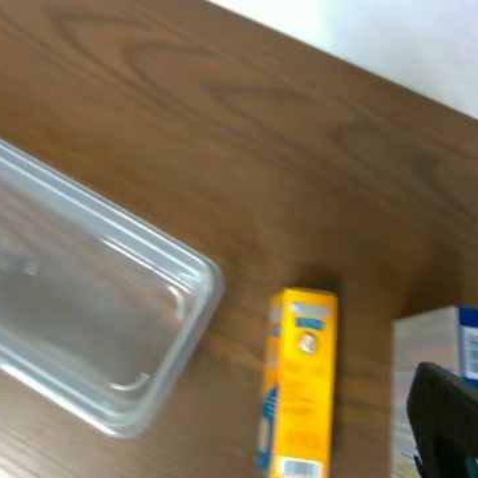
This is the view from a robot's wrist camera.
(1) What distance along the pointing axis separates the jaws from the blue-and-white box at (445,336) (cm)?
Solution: It's 17.9 centimetres.
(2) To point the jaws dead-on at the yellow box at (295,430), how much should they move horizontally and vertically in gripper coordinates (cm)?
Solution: To center the yellow box at (295,430) on the tool axis, the gripper moves 7.2 centimetres right and 18.7 centimetres down.
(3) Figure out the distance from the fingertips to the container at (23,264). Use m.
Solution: The fingertips are 0.340 metres from the container at (23,264).
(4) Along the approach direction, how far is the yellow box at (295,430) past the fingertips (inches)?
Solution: About 6.1 inches along the axis.
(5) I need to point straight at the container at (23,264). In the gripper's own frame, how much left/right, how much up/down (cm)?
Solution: To line the gripper up with the container at (23,264) in its own frame, it should move 16.0 centimetres left and 11.6 centimetres down.
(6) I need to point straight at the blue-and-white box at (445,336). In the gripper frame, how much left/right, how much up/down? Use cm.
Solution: The in-plane displacement from the gripper axis to the blue-and-white box at (445,336) amounts to 17.8 centimetres right and 12.1 centimetres down.
